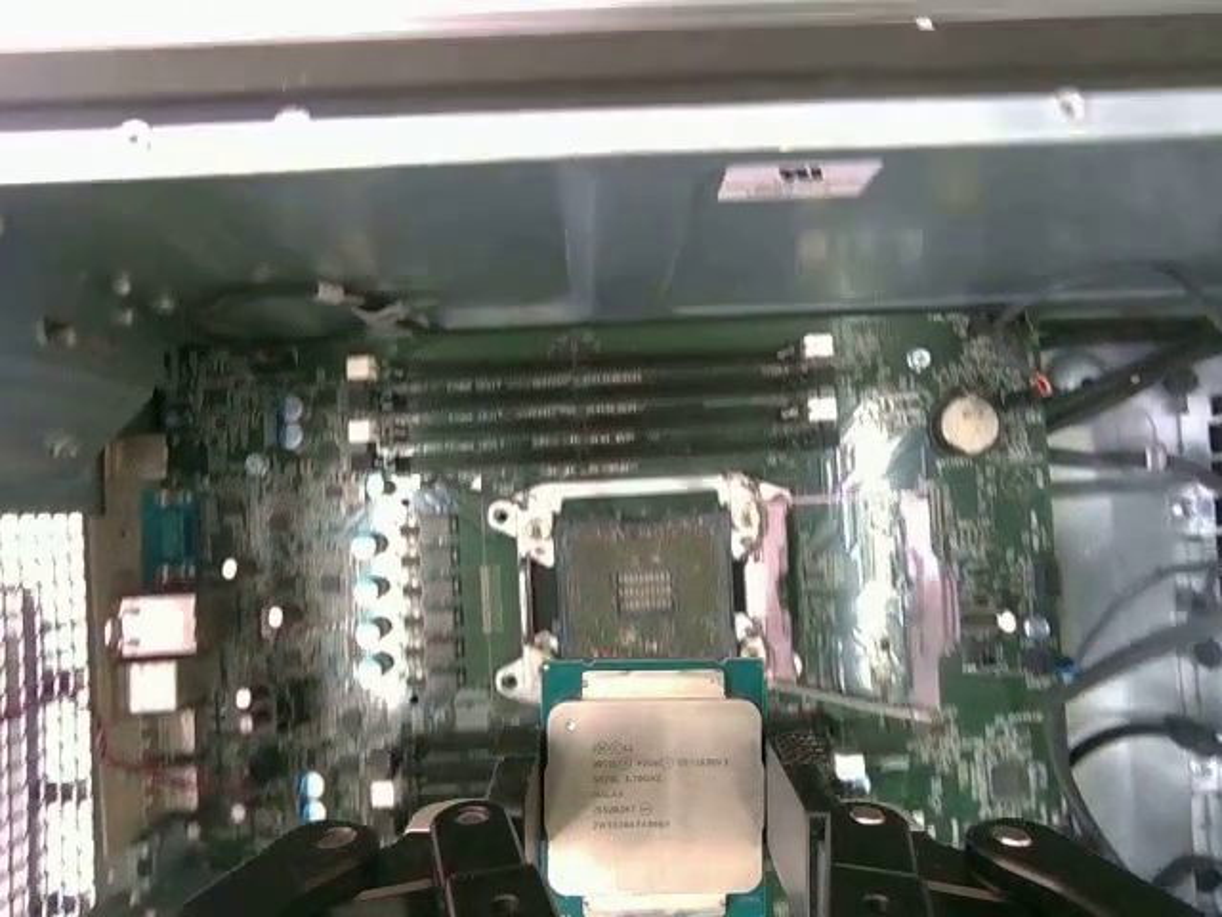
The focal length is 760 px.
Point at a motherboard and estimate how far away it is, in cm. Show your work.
Position in the image: (401, 524)
Opposite edges: (192, 600), (1054, 573)
Span in pixels = √((1054 − 192)² + (600 − 573)²) = 862 px
Actual span ≈ 28.3 cm
Depth = focal length × actual span / span in pixels = 760 × 28.3 / 862 = 25.0 cm
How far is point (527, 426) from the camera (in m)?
0.26
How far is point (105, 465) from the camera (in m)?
0.23
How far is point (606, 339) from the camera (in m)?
0.26
